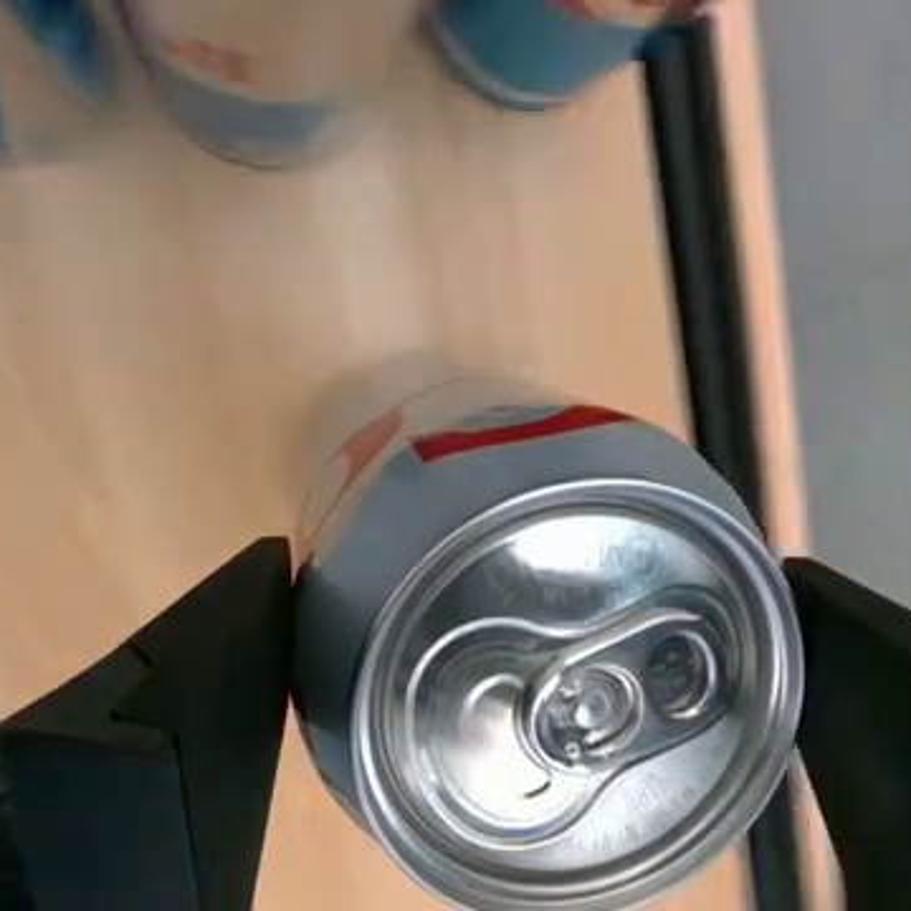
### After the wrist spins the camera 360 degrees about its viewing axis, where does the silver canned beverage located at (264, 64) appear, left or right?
left

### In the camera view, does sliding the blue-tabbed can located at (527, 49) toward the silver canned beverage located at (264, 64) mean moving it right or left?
left

